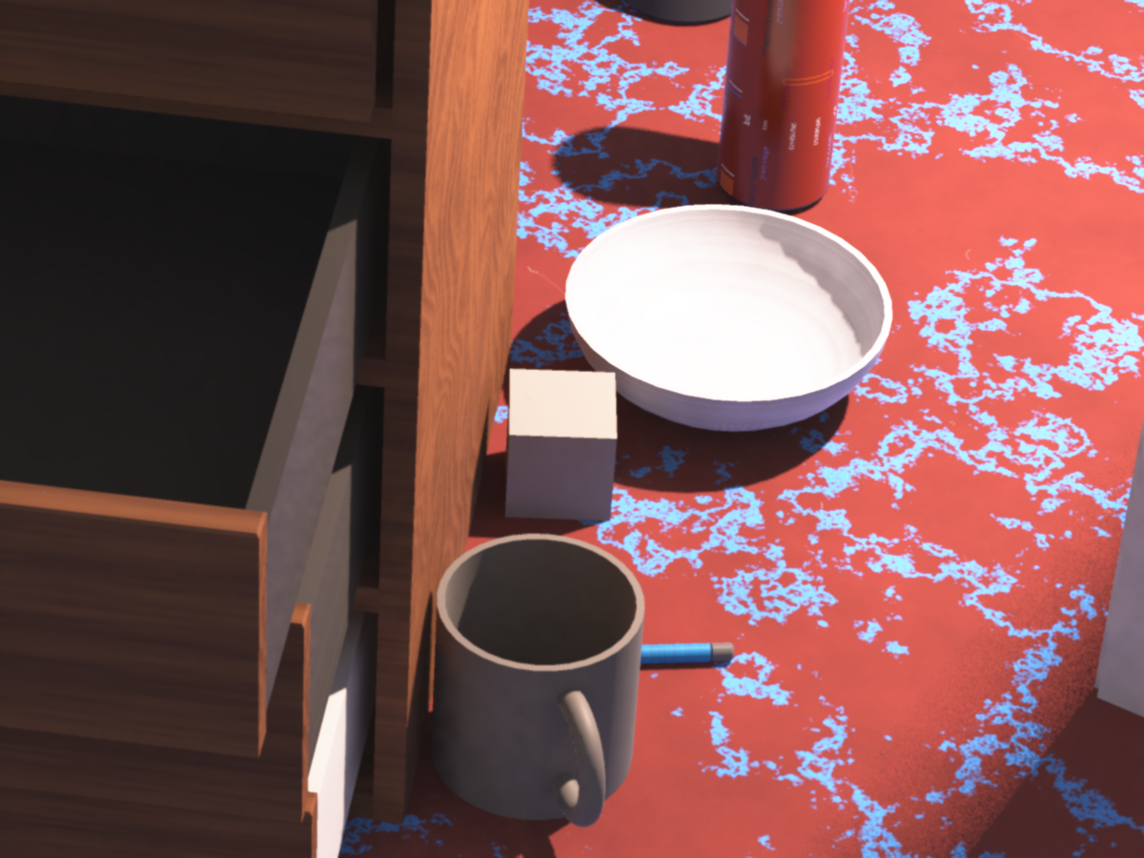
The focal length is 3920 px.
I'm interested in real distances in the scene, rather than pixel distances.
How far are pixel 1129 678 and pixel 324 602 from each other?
382 millimetres

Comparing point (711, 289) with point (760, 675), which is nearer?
point (760, 675)

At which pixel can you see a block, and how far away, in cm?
(561, 444), 161.9 cm

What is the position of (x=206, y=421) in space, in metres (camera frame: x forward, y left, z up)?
(1.324, 0.123, 0.002)

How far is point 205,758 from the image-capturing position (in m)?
1.31

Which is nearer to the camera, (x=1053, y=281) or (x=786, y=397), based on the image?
(x=786, y=397)

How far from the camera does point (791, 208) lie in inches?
71.68

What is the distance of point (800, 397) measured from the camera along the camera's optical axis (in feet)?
5.42

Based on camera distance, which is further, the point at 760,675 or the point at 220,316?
the point at 760,675

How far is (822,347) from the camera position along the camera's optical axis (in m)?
1.73

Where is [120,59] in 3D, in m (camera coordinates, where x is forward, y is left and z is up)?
(1.282, 0.147, 0.121)

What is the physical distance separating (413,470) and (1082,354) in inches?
18.27

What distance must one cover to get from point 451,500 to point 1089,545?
287 mm

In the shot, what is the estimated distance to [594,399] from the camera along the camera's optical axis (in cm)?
163.6

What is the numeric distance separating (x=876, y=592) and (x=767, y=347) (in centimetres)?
16.3

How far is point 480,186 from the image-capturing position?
1.50m

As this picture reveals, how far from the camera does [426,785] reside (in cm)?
151.4

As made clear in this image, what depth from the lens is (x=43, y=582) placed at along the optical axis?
1.17 meters
